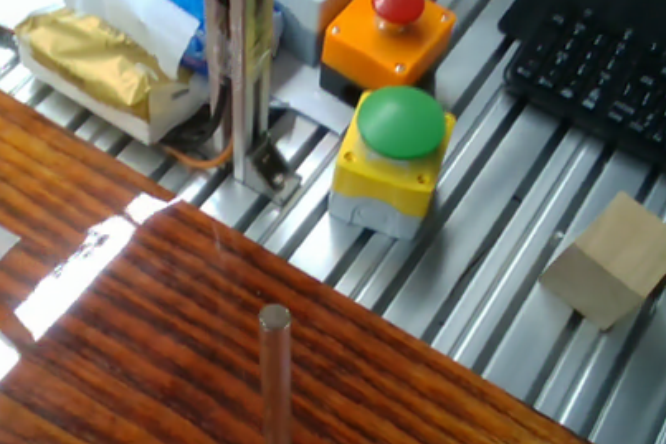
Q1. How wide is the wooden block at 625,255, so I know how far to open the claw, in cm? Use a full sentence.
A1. Width-wise, the wooden block at 625,255 comes in at 5.4 centimetres.

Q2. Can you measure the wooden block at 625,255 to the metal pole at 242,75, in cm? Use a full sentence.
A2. The distance of the wooden block at 625,255 from the metal pole at 242,75 is about 27.9 centimetres.

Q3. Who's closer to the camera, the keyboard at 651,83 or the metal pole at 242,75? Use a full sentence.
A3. Of the keyboard at 651,83 and the metal pole at 242,75, nearest the camera position is the metal pole.

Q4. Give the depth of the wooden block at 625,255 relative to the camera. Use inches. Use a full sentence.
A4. The wooden block at 625,255 appears at a camera distance of 19.6 inches.

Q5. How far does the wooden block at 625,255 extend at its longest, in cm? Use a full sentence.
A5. End to end, the wooden block at 625,255 spans about 8.0 centimetres.

